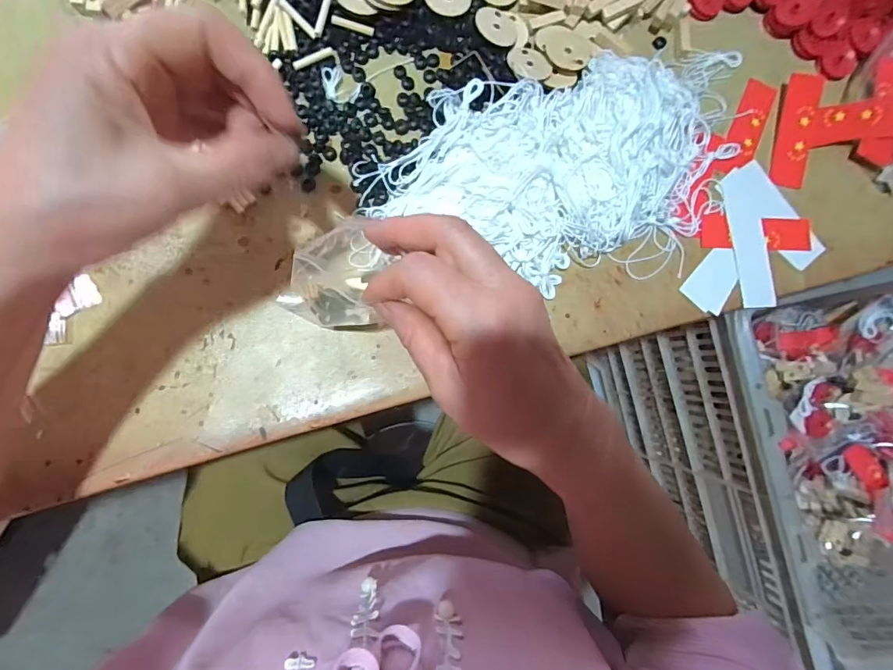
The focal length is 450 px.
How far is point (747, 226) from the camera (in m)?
0.35
